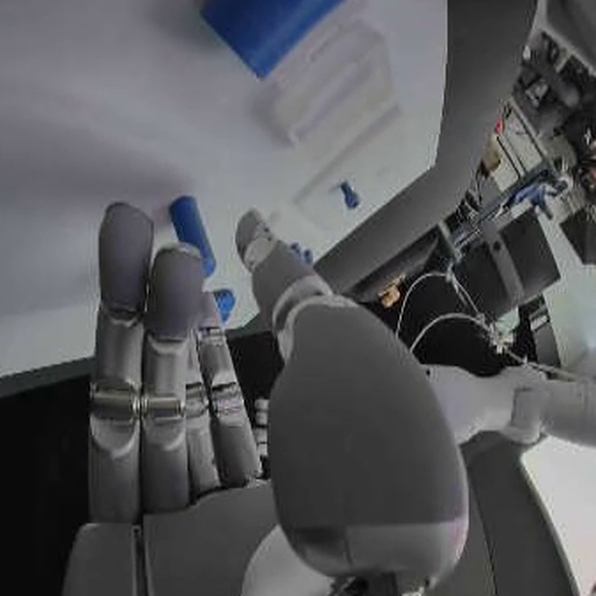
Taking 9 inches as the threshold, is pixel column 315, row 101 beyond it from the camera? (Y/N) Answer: N
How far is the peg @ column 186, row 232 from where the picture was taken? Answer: 4.5 inches
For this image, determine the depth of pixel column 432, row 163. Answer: 11.3 inches
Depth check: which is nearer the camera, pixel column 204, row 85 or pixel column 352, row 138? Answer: Pixel column 204, row 85
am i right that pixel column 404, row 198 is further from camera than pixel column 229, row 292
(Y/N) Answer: Y
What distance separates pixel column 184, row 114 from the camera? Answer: 3.7 inches
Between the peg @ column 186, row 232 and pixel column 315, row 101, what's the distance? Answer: 3.9 inches
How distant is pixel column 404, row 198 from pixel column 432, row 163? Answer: 2.8 inches
